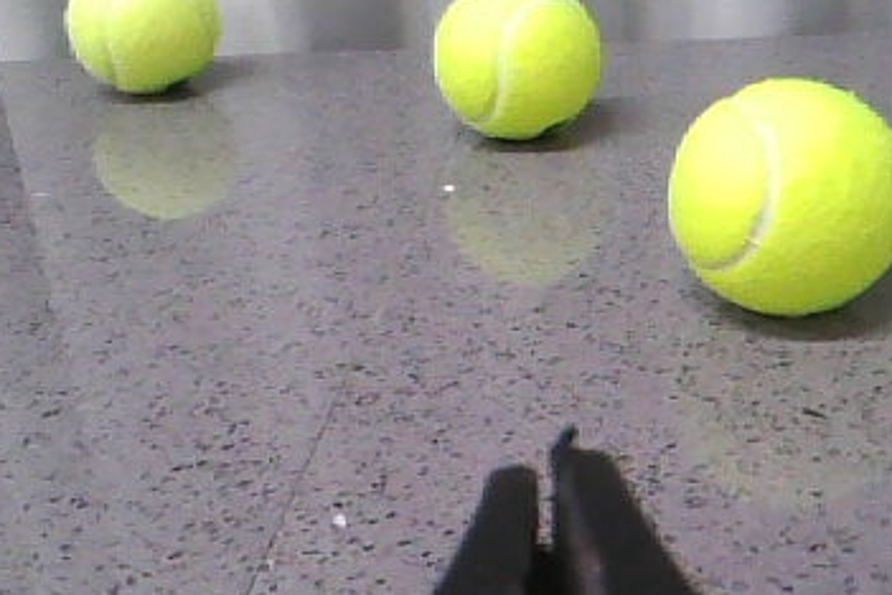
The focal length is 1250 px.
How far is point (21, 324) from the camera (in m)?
0.373
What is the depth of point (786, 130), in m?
0.326
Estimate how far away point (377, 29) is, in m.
0.685
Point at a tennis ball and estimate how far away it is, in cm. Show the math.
Pixel: (789, 181)
Endpoints: (790, 80), (790, 314)
Span in pixels = 314 - 80 = 234 px
Actual span ≈ 6.4 cm
Distance = focal length * actual span / span in pixels = 1250 * 6.4 / 234 = 34.2 cm
